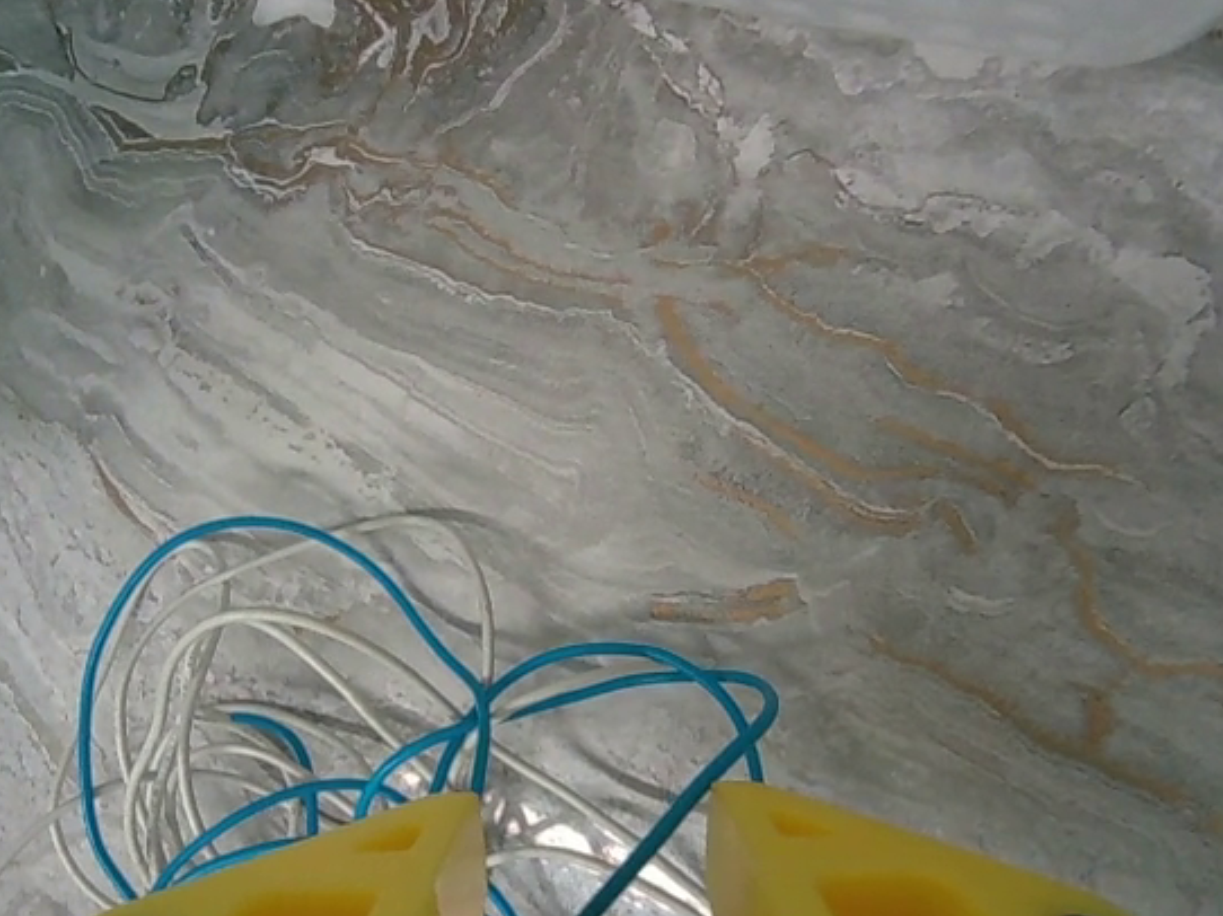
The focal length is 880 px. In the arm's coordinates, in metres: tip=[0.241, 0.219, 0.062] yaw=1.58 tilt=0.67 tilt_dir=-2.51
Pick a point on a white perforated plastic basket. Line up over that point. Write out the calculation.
White perforated plastic basket: at (1057, 7)
Going straight down, the gripper lands at: (720, 746)
Offset right in the image: about 0.053 m
Offset up in the image: about 0.103 m
Image right, in the arm's axes = (cos(yaw), sin(yaw)) = (cos(1.58), sin(1.58)) = (-0.009, 1.000)
Image up, in the arm's axes = (-sin(yaw), cos(yaw)) = (-1.000, -0.009)
Move = offset right * image right + offset up * image up = 0.053 * (-0.009, 1.000) + 0.103 * (-1.000, -0.009) = (-0.103, 0.052) m
Goal = tip + move = (0.241, 0.219) + (-0.103, 0.052) = (0.138, 0.271) m
Distance to move = sqrt((-0.103)^2 + 0.052^2) = 0.115 m
Lined up before moving (within 0.02 m)? 0.115 >= 0.02, so no
